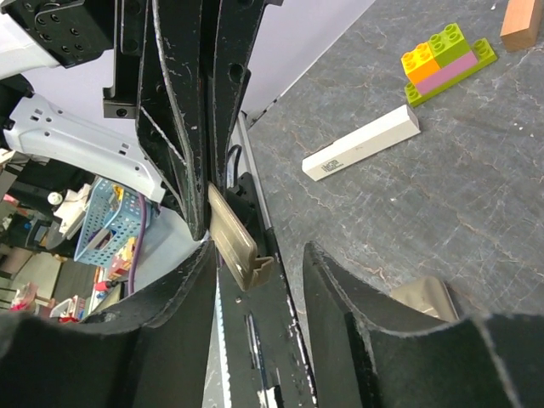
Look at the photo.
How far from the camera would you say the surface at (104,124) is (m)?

It's about 0.750m away.

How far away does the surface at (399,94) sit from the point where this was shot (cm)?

About 47.0cm.

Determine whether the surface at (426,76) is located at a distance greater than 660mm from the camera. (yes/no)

No

